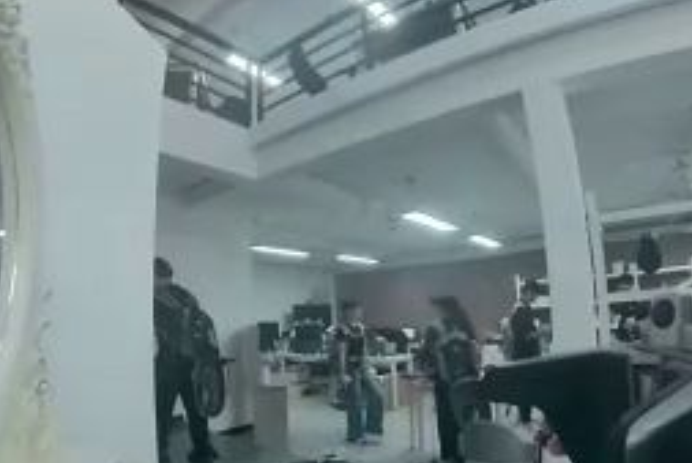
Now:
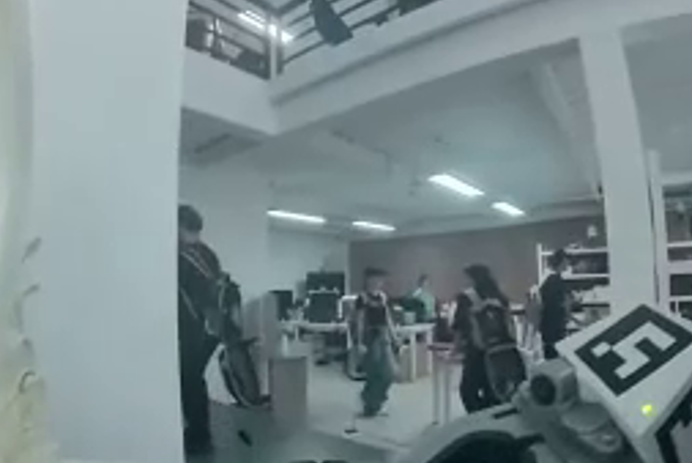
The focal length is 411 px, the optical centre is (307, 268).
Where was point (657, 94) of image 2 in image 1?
[613, 132]
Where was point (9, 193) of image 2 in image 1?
[32, 262]
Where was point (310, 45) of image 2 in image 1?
[289, 94]
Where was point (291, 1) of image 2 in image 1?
[270, 53]
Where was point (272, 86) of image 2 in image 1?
[252, 133]
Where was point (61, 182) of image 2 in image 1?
[64, 243]
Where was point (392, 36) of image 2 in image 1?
[361, 88]
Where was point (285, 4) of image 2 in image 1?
[265, 55]
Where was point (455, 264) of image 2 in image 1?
[430, 295]
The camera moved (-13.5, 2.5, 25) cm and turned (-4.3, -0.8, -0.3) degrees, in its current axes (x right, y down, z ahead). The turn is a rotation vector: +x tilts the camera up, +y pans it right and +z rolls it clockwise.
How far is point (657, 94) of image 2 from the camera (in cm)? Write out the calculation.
In image 1: (613, 132)
Lens distortion: too large to triangulate
Depth by eye ≈ 246.6 cm
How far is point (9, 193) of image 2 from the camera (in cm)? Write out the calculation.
In image 1: (32, 262)
Lens distortion: too large to triangulate
Depth by eye ≈ 42.7 cm
